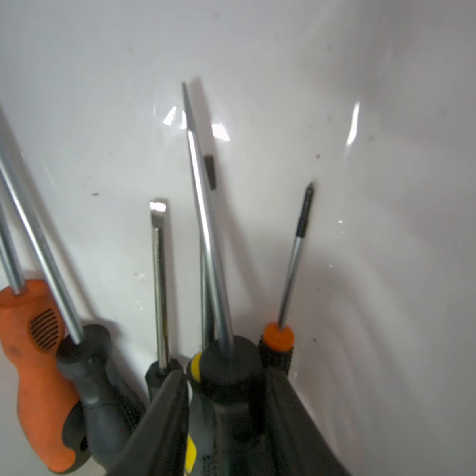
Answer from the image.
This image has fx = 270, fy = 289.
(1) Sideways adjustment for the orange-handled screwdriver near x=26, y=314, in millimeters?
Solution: 78 mm to the left.
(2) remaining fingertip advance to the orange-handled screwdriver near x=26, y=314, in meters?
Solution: 0.017 m.
